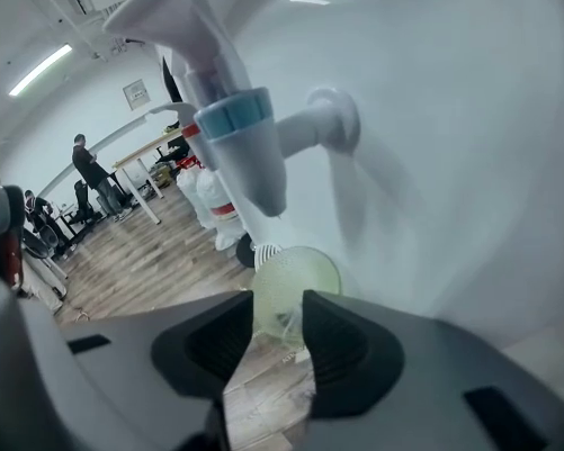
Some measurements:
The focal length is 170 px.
<question>The surface at [342, 315] or the surface at [153, 267], which one's closer? Format: JSON</question>
<answer>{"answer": "surface at [342, 315]"}</answer>
<question>What is the distance between the camera and the surface at [218, 262], in centimetres? Format: JSON</question>
<answer>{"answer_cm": 99.1}</answer>
<question>i need the depth for the surface at [171, 189]
[centimetres] Format: JSON</question>
<answer>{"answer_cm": 243.1}</answer>
<question>Tell me: the surface at [124, 147] or the surface at [133, 282], which is nearer the camera? Format: JSON</question>
<answer>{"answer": "surface at [133, 282]"}</answer>
<question>Please tell me the depth of the surface at [378, 323] as seen from the camera. [centimetres] Format: JSON</question>
<answer>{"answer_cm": 6.7}</answer>
<question>If you stretched a string from the surface at [124, 147] straight to the surface at [378, 323], how long would it be, in centimetres? Format: JSON</question>
<answer>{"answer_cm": 475.5}</answer>
